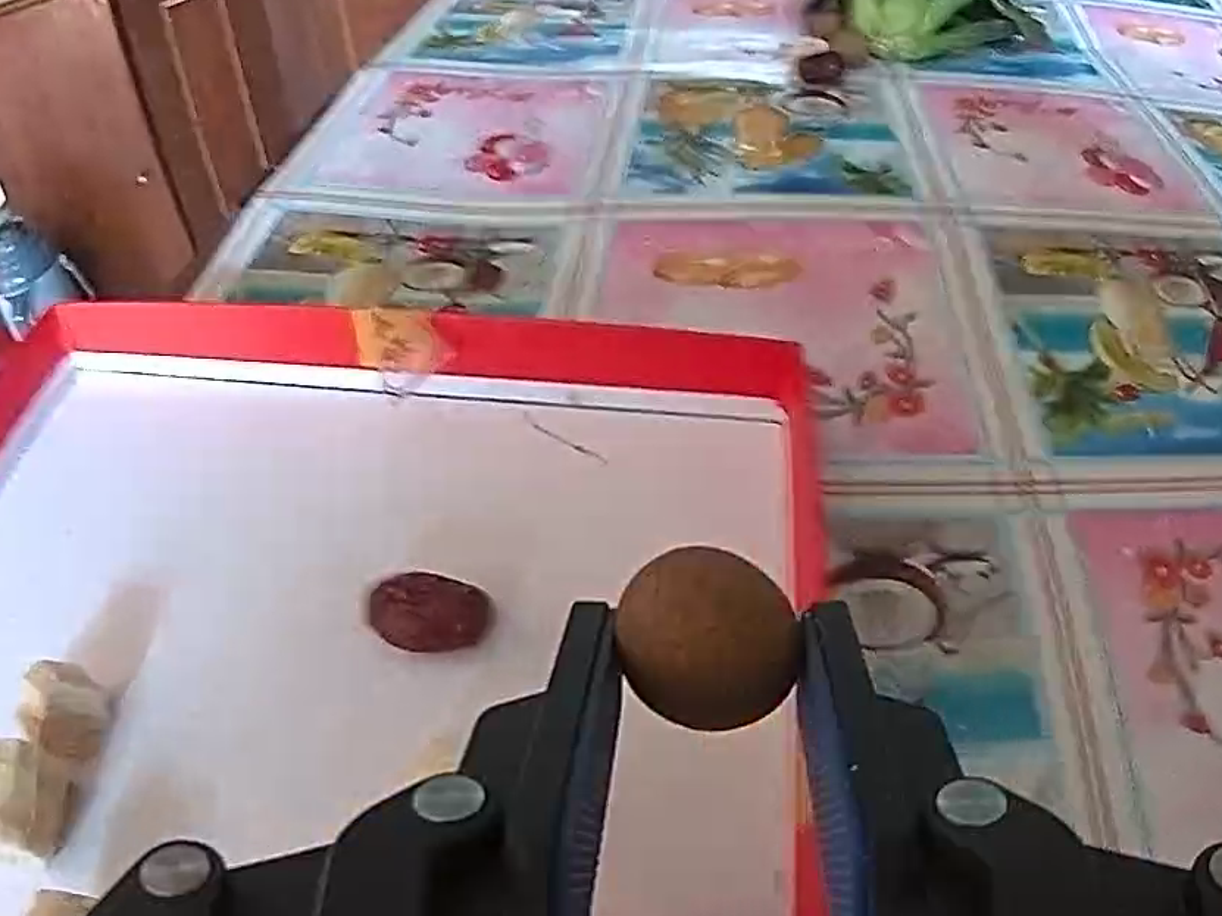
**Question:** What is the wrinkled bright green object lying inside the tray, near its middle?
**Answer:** The wrinkled object near the middle of the tray is dark red, not bright green.

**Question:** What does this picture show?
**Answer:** A black gripper holds a round brown object near the edge of a red-rimmed white tray, with a colourful fruit-patterned table covering beyond it.

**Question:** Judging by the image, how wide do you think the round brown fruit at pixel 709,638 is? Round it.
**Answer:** ~0.02 m

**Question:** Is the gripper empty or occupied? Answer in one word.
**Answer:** Occupied

